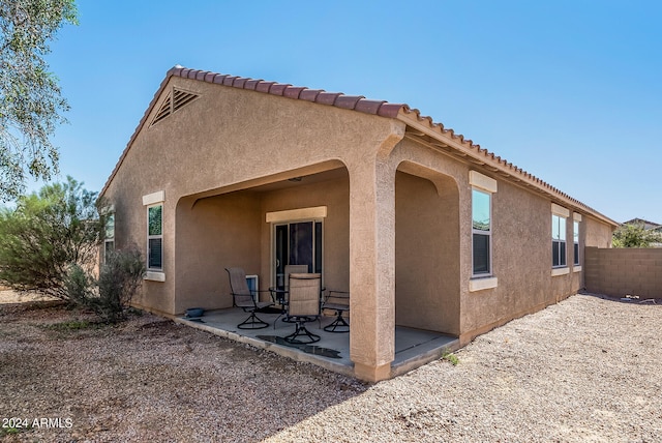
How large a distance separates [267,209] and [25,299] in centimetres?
1020

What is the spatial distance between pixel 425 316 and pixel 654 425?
3491 millimetres

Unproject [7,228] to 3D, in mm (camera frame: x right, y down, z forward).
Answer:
(-9068, 189, 10602)

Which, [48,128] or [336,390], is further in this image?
[48,128]

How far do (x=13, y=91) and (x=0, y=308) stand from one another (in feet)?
29.5

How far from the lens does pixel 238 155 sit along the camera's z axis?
23.3 feet

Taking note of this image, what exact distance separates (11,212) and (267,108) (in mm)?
9209

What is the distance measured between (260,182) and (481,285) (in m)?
4.52

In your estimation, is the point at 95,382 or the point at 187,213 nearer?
the point at 95,382

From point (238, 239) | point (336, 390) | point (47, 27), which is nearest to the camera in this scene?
point (336, 390)

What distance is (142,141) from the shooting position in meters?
10.8

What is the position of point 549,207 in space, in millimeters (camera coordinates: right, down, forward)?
(6536, -417, 11289)

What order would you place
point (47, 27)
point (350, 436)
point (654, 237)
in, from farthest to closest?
1. point (654, 237)
2. point (47, 27)
3. point (350, 436)

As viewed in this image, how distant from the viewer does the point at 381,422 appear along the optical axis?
3873 mm

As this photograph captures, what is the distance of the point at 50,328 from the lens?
8.63 metres

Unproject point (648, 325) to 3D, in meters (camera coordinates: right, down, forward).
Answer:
(7.60, 2.49, 9.06)

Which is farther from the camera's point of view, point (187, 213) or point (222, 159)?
point (187, 213)

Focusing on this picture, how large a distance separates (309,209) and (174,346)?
4.40 metres

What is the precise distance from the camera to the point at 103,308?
29.6 ft

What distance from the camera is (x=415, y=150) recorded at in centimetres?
555

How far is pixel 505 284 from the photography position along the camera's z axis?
813cm

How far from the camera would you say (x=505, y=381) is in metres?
5.12

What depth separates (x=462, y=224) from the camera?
655 cm
